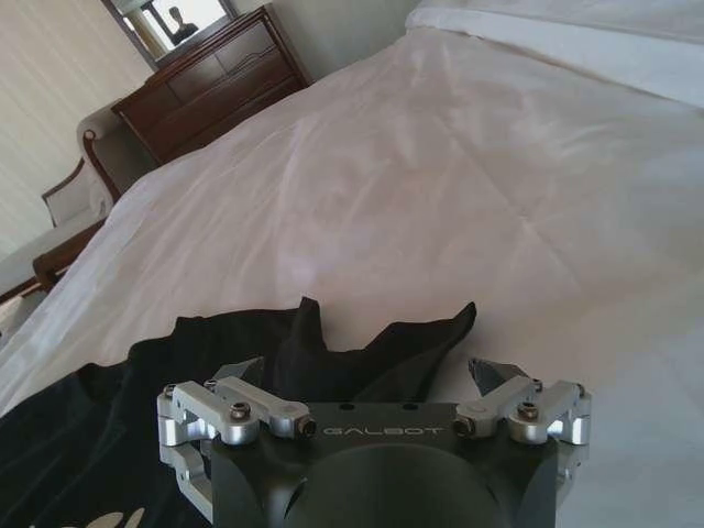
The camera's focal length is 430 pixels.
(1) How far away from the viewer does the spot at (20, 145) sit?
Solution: 326.7 cm
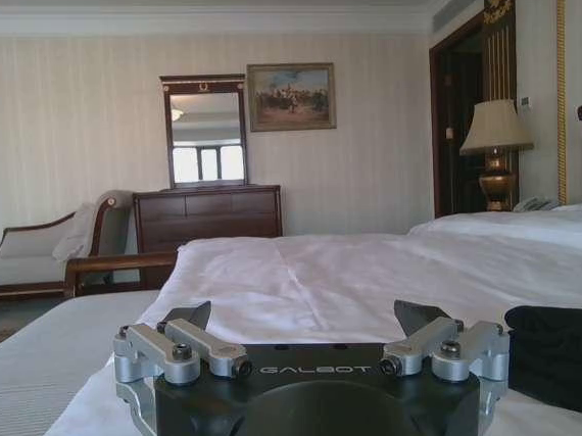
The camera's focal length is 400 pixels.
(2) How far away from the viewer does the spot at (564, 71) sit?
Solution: 235.7 cm
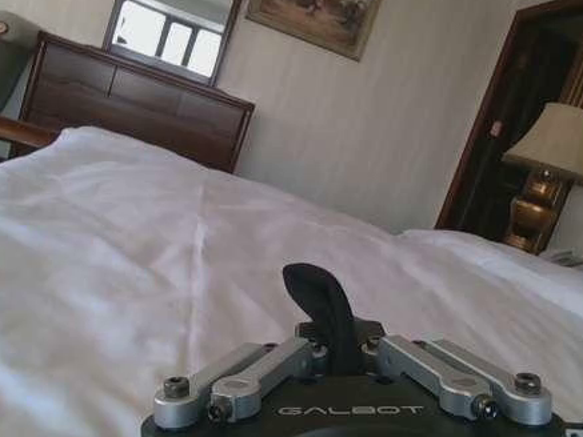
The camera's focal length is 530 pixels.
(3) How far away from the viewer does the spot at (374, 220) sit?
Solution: 374.6 cm
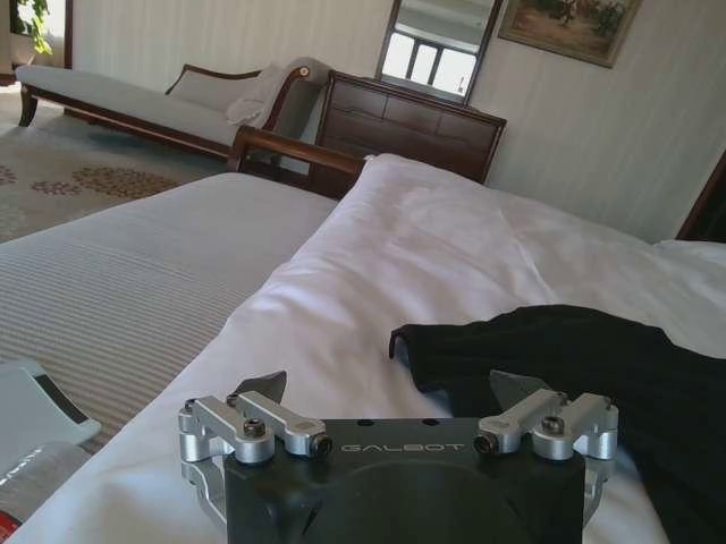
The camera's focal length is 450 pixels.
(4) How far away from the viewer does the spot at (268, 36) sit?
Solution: 324.5 cm
